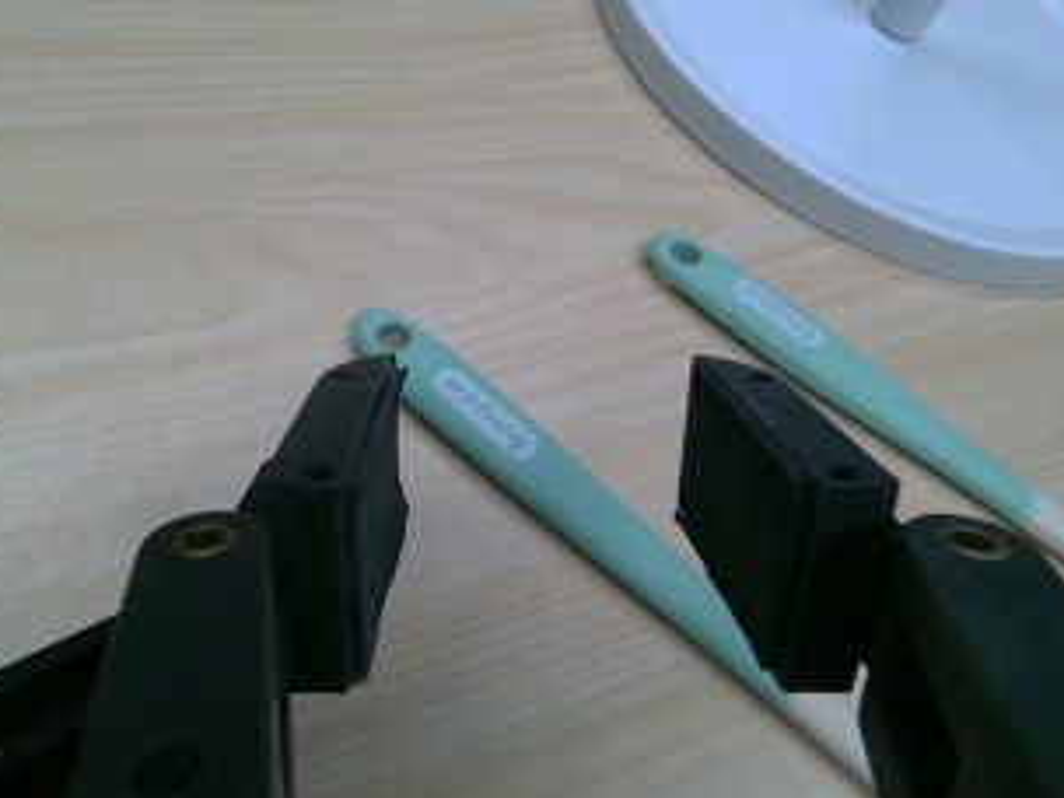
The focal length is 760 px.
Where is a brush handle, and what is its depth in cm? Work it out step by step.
Position in the image: (453, 397)
Opposite edges: (600, 564), (639, 519)
Size in pixels = sqrt((639 - 600)^2 + (564 - 519)^2) = 60 px
Physical size ≈ 1.2 cm
Depth = focal length * physical size / size in pixels = 760 * 1.2 / 60 = 15.2 cm
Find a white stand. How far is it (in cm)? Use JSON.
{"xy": [971, 148], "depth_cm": 23.4}
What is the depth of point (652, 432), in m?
0.17
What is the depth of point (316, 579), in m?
0.08
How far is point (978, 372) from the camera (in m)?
0.20
